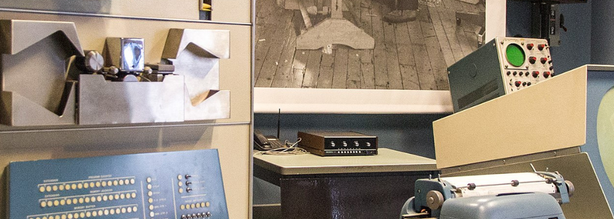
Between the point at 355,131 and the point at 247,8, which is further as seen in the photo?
the point at 355,131

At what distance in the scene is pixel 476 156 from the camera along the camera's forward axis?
2.10 metres

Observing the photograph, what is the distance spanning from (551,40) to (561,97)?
2.22 m

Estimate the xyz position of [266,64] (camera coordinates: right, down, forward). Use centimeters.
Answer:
(-17, -19, 299)

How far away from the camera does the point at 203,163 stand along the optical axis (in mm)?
1475

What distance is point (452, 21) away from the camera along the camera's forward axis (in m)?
3.50

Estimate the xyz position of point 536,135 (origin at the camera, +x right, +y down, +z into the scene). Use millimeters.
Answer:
(599, 67, 1888)

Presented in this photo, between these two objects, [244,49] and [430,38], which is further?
[430,38]

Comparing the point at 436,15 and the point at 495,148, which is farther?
the point at 436,15

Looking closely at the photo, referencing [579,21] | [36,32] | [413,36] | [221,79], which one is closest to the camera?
[36,32]

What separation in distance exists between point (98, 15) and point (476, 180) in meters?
0.87

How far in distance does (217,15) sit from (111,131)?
34cm

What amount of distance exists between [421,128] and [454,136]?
4.42 ft

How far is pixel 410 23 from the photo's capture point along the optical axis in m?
3.38

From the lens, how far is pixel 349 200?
2.33 m

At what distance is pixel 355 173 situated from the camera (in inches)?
92.7

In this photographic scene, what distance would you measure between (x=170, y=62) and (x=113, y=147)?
202mm

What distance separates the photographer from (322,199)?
2.30 meters

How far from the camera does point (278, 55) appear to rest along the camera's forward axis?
119 inches

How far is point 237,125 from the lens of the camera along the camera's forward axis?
1.57 m

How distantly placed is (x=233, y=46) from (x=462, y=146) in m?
0.90

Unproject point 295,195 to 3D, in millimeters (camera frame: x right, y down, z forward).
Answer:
(-35, 273, 2264)

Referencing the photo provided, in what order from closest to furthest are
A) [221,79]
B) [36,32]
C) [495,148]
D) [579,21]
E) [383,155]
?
1. [36,32]
2. [221,79]
3. [495,148]
4. [383,155]
5. [579,21]
